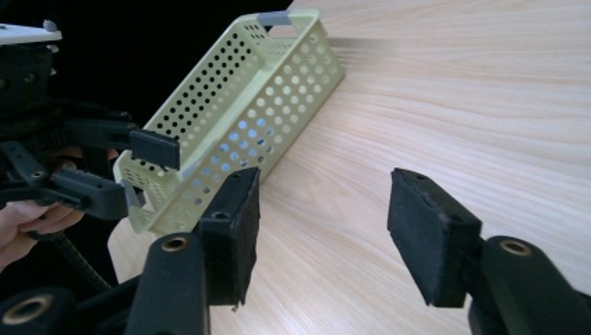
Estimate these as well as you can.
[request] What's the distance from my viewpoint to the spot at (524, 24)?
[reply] 26.2 cm, roughly.
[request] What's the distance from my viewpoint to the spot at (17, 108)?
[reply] 20.9 cm, roughly.
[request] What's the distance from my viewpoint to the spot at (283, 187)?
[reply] 33.2 cm, roughly.
